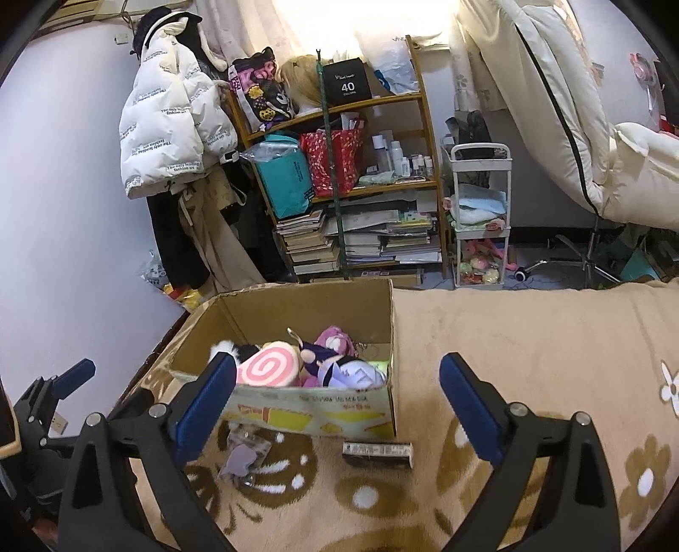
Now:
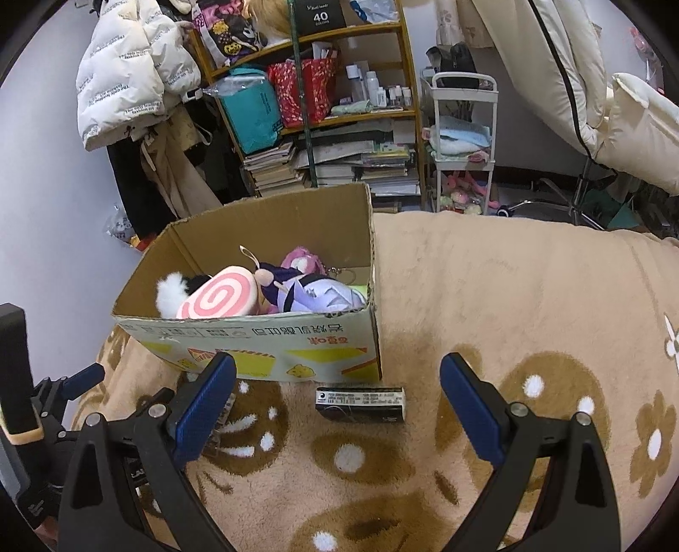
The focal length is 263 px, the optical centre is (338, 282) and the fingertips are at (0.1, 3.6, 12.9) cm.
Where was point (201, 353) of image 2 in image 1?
[249, 408]
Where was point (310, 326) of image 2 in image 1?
[344, 397]
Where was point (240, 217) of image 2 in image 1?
[281, 298]
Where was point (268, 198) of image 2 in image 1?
[304, 281]
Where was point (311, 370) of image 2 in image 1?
[339, 427]
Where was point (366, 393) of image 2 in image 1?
[382, 446]
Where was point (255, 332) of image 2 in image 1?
[301, 398]
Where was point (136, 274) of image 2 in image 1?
[189, 337]
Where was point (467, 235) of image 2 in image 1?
[478, 312]
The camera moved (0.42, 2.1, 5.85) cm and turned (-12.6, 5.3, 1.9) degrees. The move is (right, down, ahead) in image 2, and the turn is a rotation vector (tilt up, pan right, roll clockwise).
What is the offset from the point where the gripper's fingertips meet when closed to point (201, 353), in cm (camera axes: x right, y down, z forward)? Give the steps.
In image 1: (249, 408)
Lens distortion: too large to triangulate
Estimated depth ≈ 19.7 cm
Right of the camera ≈ -11.7 cm
Down from the camera ≈ 6.1 cm
From the fingertips = (right, down, depth) - fingertips = (-11.7, 6.1, 19.7) - (0.1, 3.6, 12.9) = (-11.8, 2.5, 6.8) cm
Would closing now pinch that exact spot? no
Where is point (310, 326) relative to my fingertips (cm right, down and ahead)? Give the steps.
In image 1: (344, 397)
Lens distortion: small
Without the rotation = (344, 397) rotated by (12.6, -5.3, -1.9) degrees = (323, 333)
Parallax in x = 323 - 310 = 13 px
Pixels from centre = 323 - 338 = -15 px
Depth = (focal length × move right - pixels from centre × move ahead) / parallax = (263 × 0.42 - (-15) × 5.85) / 13 = (110.46 - (-87.75)) / 13 = 198.21 / 13 = 15.2 cm
Right of the camera = (x - centre x) × depth / focal length = (310 - 338) × 15.2 / 263 = -1.6 cm
Down from the camera = (y - centre y) × depth / focal length = (326 - 282) × 15.2 / 263 = 2.5 cm
From the fingertips = (right, down, depth) - fingertips = (-1.6, 2.5, 15.2) - (0.1, 3.6, 12.9) = (-1.7, -1.1, 2.3) cm
Would closing now pinch that exact spot? no
